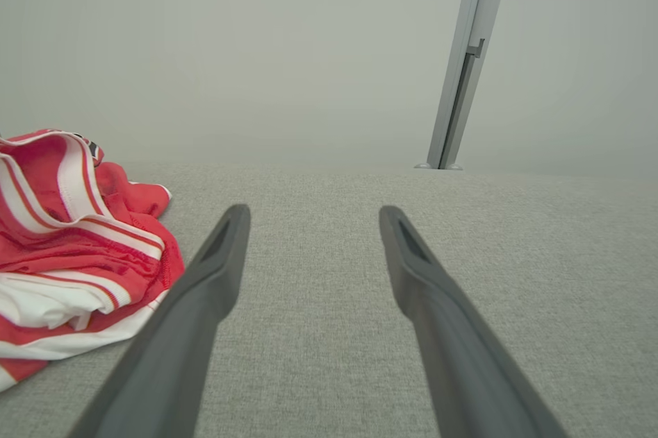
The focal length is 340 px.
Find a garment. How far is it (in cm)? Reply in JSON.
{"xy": [14, 243], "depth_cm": 21.4}
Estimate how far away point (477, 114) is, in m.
0.712
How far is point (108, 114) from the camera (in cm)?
72.9
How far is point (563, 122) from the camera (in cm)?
71.0
